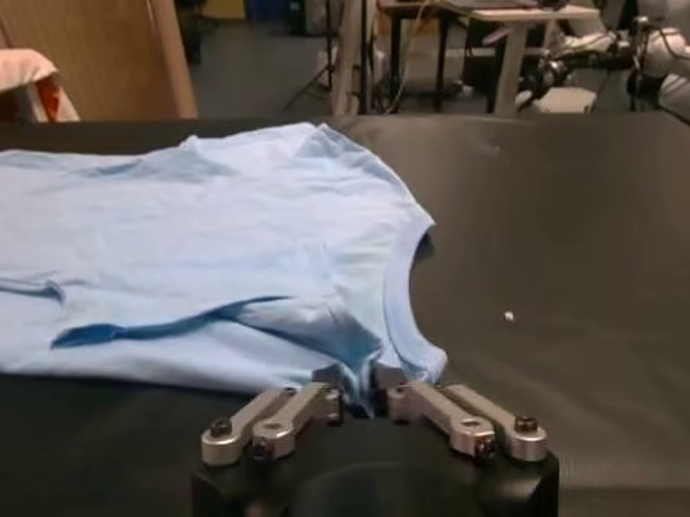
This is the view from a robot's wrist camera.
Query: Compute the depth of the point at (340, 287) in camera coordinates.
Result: Around 30.2 cm
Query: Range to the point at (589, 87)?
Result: Around 300.4 cm
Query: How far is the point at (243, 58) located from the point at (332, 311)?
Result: Around 504.6 cm
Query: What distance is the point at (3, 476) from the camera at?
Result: Around 20.2 cm
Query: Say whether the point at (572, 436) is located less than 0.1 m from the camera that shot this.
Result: No
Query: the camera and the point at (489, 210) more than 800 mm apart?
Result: No
